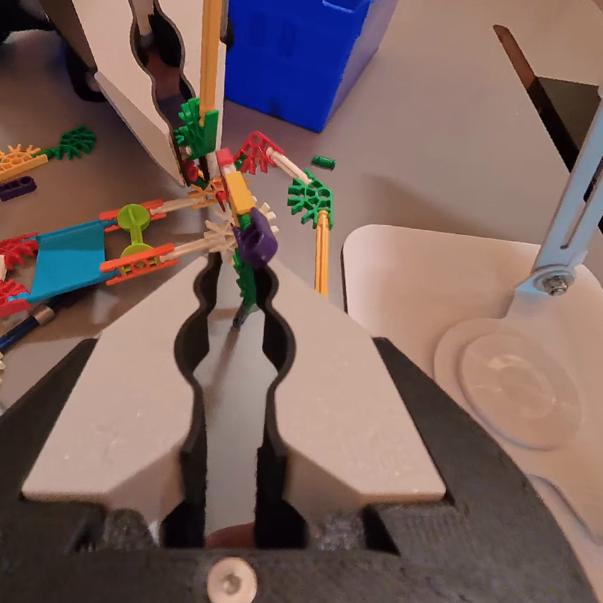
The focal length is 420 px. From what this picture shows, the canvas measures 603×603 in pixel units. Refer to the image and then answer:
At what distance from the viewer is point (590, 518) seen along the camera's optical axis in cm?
20.8

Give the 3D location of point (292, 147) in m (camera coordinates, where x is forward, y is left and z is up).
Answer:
(0.332, 0.012, 0.122)

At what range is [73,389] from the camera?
7.5 centimetres

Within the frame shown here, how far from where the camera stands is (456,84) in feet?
1.445

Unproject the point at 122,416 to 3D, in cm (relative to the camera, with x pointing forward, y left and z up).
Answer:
(7.1, 3.3, -2.1)

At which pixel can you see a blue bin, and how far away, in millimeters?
(305, 16), 276 millimeters

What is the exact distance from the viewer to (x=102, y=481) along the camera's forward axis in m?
0.061

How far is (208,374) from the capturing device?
8.25 inches

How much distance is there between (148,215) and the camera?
22.1 cm

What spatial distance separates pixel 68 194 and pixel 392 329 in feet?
0.731

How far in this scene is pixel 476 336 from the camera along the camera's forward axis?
253mm

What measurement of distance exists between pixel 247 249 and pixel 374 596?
0.096 meters

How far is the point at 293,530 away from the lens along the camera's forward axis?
0.177 m

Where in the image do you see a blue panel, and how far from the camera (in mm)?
[69, 263], 201 mm
